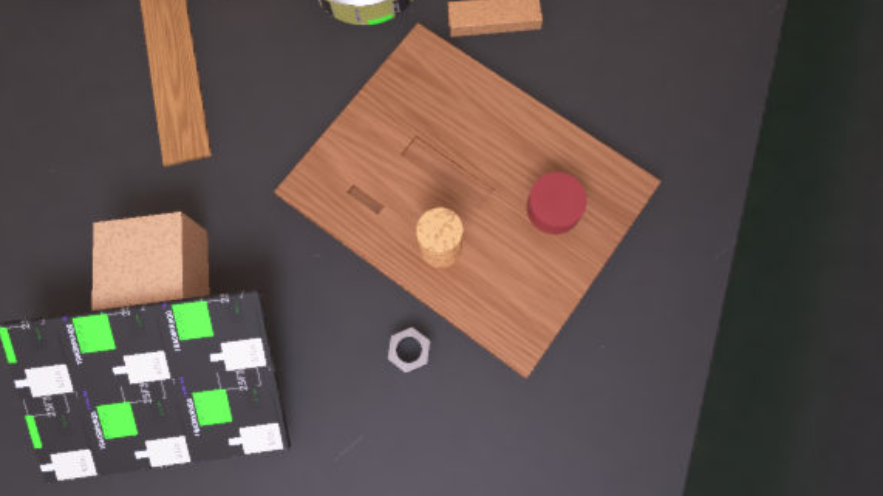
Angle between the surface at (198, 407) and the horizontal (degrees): 31°
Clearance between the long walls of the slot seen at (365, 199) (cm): 0.8 cm
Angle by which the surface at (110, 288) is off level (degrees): 0°
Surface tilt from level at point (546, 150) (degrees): 0°
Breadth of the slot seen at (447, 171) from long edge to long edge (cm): 1.8 cm
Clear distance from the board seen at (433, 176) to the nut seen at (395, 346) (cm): 1.8 cm
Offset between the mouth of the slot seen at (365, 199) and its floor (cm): 0.5 cm
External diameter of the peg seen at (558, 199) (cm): 3.9 cm
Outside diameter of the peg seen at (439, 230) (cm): 2.9 cm
